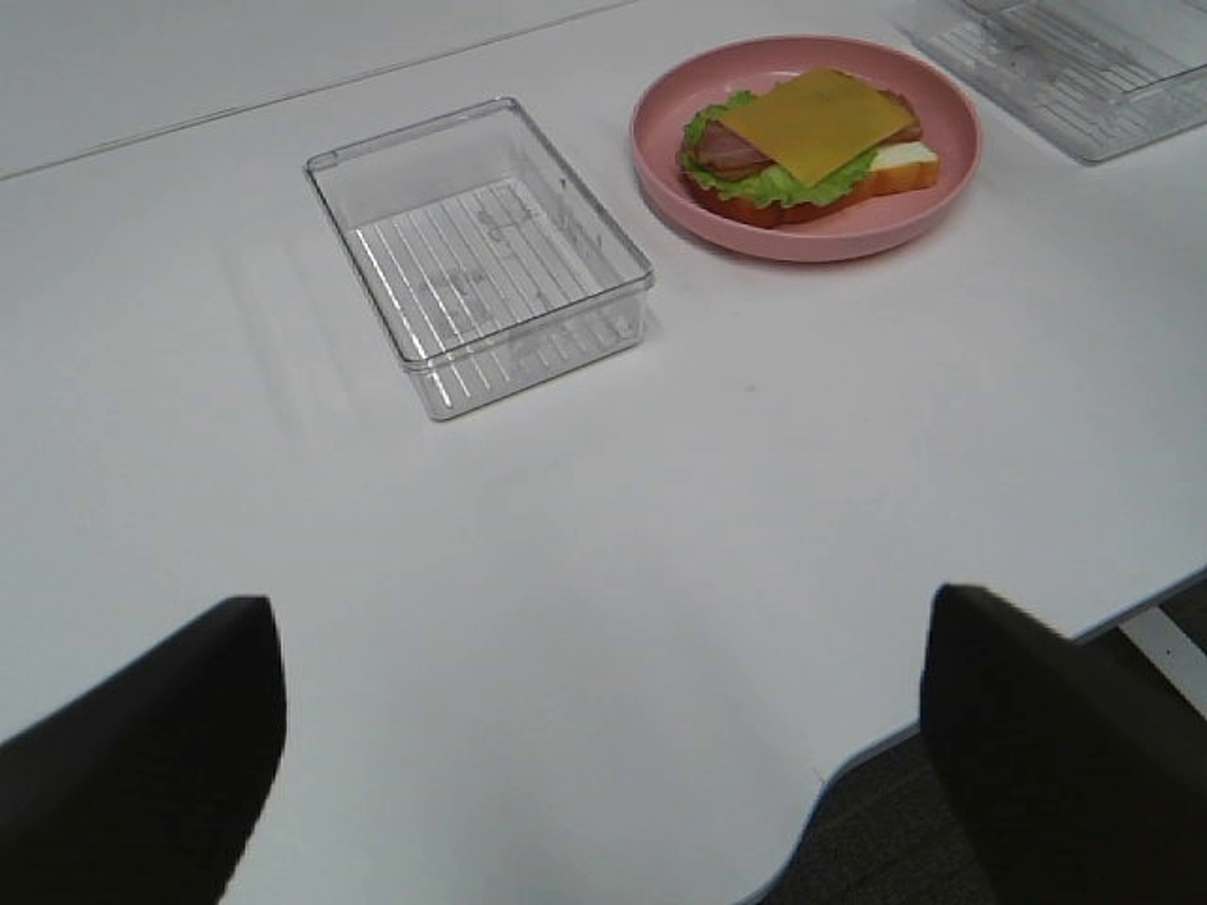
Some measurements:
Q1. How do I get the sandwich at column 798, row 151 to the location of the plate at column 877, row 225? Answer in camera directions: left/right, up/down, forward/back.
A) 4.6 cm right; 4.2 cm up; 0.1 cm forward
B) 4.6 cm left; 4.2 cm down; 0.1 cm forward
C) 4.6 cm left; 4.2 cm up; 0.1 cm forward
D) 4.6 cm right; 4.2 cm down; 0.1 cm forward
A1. D

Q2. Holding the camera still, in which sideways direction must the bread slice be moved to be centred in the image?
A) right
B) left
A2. B

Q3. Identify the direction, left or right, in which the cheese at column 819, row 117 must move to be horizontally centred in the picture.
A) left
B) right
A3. A

